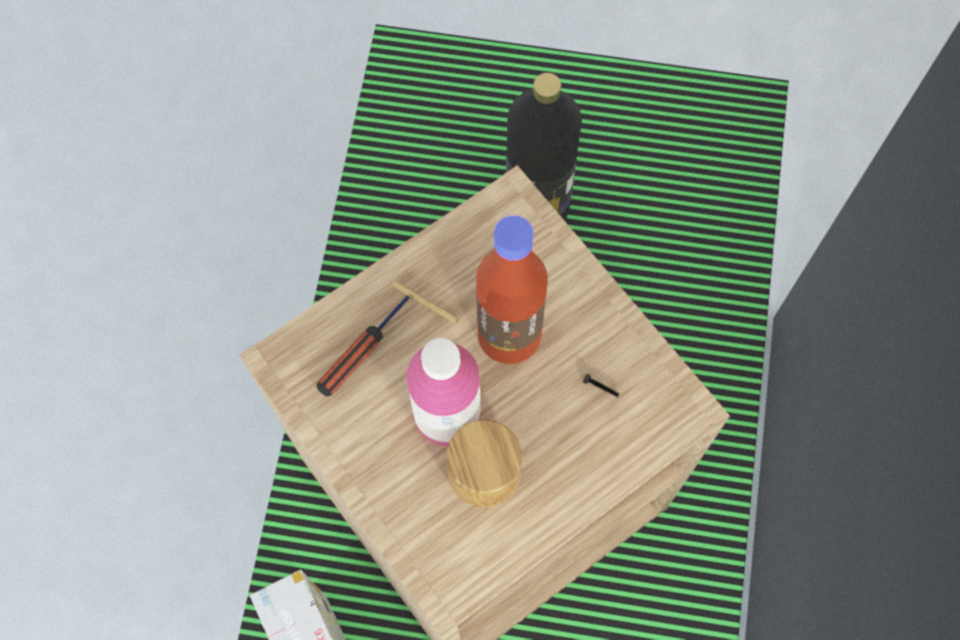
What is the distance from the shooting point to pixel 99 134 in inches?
108.56

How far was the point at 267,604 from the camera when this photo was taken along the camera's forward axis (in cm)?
128.3

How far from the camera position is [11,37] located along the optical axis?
2.845 meters

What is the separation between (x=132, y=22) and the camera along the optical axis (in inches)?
112.46

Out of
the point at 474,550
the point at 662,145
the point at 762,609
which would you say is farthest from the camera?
the point at 762,609

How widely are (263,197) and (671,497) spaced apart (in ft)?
4.985

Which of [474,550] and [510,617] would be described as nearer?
[474,550]

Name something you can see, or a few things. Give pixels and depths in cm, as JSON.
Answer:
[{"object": "bottle", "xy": [511, 294], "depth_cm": 99.7}]

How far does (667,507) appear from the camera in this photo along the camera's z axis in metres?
1.518

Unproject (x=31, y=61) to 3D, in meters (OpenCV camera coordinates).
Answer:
(-1.026, -0.591, 2.823)

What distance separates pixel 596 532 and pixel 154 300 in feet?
5.172

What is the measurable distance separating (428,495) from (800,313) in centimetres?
137.8

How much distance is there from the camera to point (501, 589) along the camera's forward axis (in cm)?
107.5

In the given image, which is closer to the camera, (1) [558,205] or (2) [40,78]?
(1) [558,205]

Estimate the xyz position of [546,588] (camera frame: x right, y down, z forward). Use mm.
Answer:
(80, 322, 1480)

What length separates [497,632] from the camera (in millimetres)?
1463

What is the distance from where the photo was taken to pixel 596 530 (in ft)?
4.256

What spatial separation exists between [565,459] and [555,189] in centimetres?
51.2
